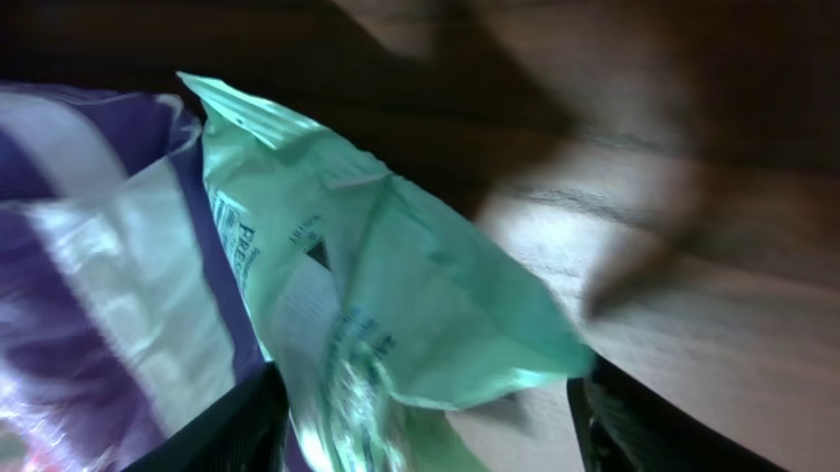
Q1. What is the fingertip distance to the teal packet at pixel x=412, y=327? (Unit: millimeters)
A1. Around 22 millimeters to the teal packet at pixel x=412, y=327.

